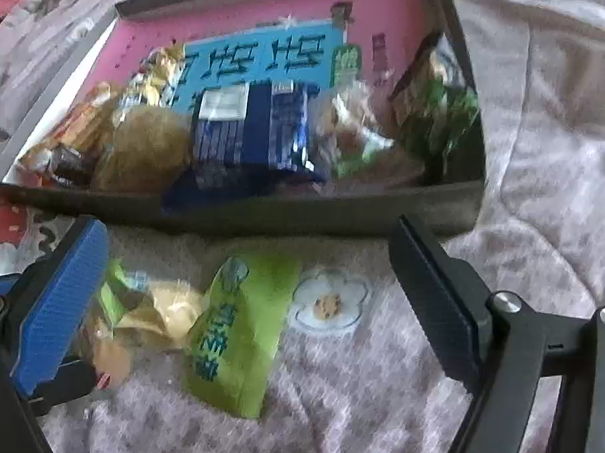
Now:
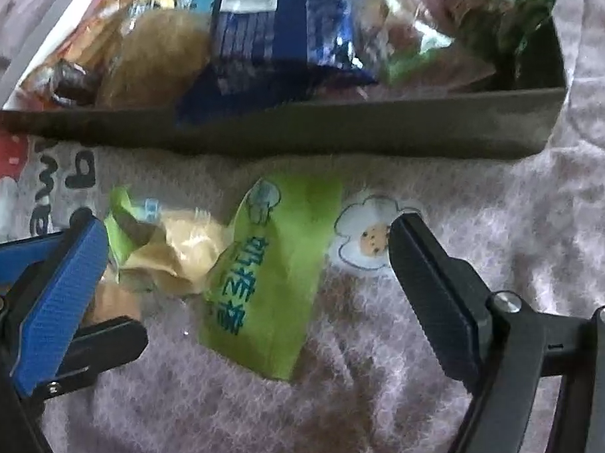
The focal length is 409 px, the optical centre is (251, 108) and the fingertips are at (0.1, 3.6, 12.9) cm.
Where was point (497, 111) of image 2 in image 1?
[426, 202]
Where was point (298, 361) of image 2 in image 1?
[262, 403]
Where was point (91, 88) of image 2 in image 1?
[86, 170]
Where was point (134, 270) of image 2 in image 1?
[126, 329]
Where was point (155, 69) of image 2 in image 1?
[144, 161]
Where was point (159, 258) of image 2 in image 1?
[147, 319]
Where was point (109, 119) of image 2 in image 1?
[103, 201]
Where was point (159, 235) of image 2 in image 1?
[147, 301]
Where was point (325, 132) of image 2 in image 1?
[285, 220]
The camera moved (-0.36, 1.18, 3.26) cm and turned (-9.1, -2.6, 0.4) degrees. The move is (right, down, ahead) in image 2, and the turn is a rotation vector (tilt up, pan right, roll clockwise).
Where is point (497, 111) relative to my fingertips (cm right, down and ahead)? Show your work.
Match in image 1: (426, 202)
Lens distortion: too large to triangulate
Depth by eye ≈ 11.2 cm
Right of the camera ≈ 7.8 cm
Down from the camera ≈ 0.1 cm
Offset = (right, down, depth) − fingertips = (7.8, 0.1, 11.2) − (0.1, 3.6, 12.9) = (7.7, -3.5, -1.7) cm
If I closed now, would that point be between the fingertips? no
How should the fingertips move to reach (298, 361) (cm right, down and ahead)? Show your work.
Match in image 1: (262, 403)
Lens distortion: too large to triangulate
Depth by eye ≈ 11.3 cm
Right of the camera ≈ 1.5 cm
Down from the camera ≈ 8.2 cm
Offset = (right, down, depth) − fingertips = (1.5, 8.2, 11.3) − (0.1, 3.6, 12.9) = (1.4, 4.6, -1.6) cm
If I closed now, would that point be between the fingertips? no
